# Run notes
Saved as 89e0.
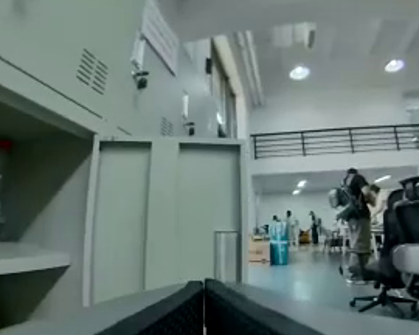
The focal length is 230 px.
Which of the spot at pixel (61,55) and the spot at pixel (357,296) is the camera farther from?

The spot at pixel (357,296).

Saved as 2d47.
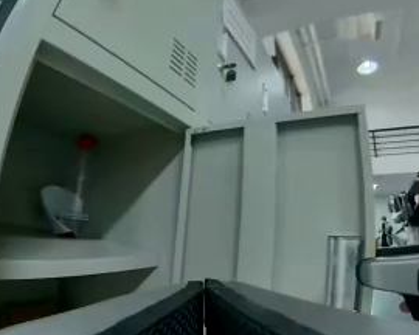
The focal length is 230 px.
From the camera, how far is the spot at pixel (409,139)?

Approximately 5109mm.

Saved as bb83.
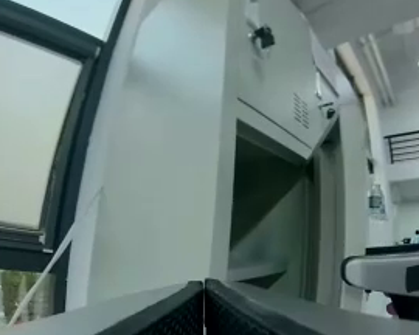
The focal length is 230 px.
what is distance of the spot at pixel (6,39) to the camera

Approximately 687mm.

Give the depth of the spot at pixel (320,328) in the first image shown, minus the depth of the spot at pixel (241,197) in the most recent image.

-536mm.

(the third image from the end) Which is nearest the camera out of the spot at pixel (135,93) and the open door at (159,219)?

The open door at (159,219).

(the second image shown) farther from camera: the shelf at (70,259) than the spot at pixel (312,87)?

No.

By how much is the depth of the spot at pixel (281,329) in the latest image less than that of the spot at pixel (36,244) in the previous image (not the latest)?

222mm.

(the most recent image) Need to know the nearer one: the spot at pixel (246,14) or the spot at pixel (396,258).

The spot at pixel (396,258).

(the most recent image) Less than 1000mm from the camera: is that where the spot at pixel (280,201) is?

Yes.

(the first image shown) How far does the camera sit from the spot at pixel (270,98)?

Approximately 6637mm.

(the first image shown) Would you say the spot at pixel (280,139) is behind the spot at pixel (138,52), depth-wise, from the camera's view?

Yes.

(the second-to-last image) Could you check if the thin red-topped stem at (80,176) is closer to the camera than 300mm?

No.

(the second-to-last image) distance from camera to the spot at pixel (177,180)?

Approximately 384mm.

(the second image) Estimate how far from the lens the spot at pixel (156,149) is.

Approximately 422mm.

